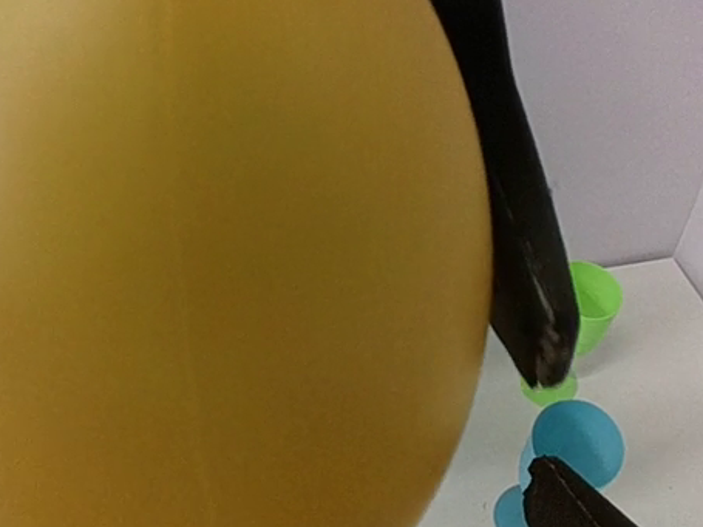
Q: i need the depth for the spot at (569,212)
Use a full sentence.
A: The estimated depth of the spot at (569,212) from the camera is 69.3 cm.
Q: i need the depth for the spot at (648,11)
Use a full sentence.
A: The estimated depth of the spot at (648,11) from the camera is 50.1 cm.
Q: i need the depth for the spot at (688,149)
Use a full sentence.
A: The estimated depth of the spot at (688,149) from the camera is 64.6 cm.
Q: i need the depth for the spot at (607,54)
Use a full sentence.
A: The estimated depth of the spot at (607,54) from the camera is 53.6 cm.
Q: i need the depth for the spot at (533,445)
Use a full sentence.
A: The estimated depth of the spot at (533,445) from the camera is 40.2 cm.
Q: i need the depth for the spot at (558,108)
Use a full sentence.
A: The estimated depth of the spot at (558,108) from the camera is 57.9 cm.
